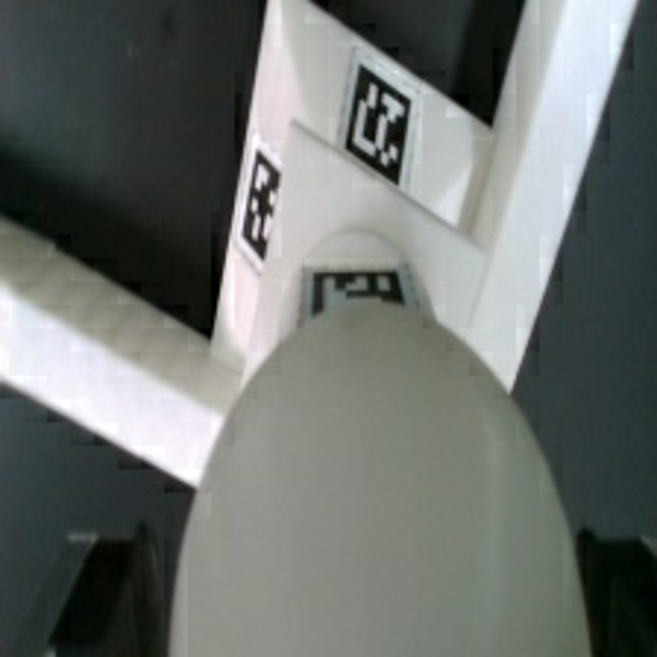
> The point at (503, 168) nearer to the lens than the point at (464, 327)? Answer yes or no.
No
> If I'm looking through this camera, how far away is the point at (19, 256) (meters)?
Approximately 0.175 meters
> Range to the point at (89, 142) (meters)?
Approximately 0.179 meters
